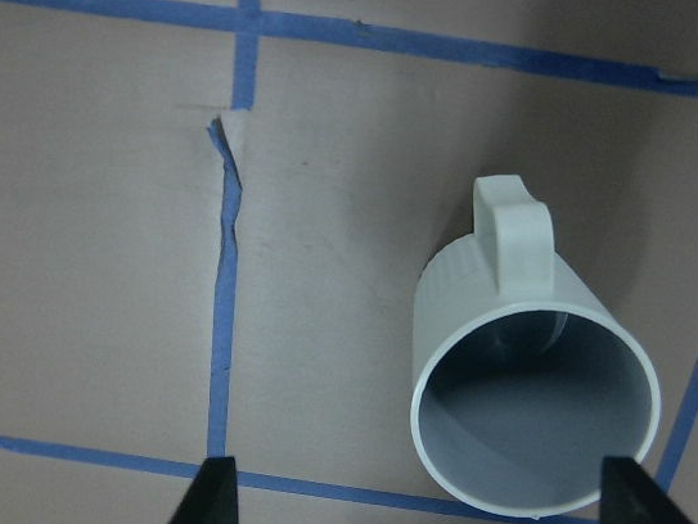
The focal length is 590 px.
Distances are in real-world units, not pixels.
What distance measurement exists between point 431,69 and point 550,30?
0.160ft

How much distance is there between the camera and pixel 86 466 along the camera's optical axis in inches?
12.47

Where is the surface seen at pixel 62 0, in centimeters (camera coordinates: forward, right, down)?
(23.4, -11.2, -10.2)

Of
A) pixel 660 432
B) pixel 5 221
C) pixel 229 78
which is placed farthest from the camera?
pixel 660 432

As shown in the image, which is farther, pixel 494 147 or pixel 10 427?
pixel 10 427

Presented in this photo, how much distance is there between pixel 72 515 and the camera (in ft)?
1.080

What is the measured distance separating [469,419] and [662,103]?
15.2 centimetres

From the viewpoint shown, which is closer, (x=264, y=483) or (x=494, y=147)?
(x=494, y=147)

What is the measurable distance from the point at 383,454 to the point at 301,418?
0.047m

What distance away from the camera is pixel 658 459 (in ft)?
0.994

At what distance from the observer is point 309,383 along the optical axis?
0.963ft

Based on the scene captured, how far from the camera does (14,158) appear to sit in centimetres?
25.8

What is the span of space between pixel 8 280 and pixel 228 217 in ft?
0.355

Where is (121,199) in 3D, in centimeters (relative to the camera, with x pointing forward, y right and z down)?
(26.2, -9.9, -2.7)

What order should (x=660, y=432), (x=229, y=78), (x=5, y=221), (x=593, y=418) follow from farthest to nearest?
1. (x=660, y=432)
2. (x=5, y=221)
3. (x=229, y=78)
4. (x=593, y=418)

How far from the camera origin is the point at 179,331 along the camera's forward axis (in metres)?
0.285

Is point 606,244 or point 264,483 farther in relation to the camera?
point 264,483

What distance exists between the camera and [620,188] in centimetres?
25.2

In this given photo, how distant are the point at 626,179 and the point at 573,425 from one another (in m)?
0.107

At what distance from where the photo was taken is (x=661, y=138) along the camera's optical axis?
9.58 inches

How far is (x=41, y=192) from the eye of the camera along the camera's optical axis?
263mm

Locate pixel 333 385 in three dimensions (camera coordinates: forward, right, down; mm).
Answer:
(294, -8, 61)

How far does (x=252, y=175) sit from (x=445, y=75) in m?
0.091
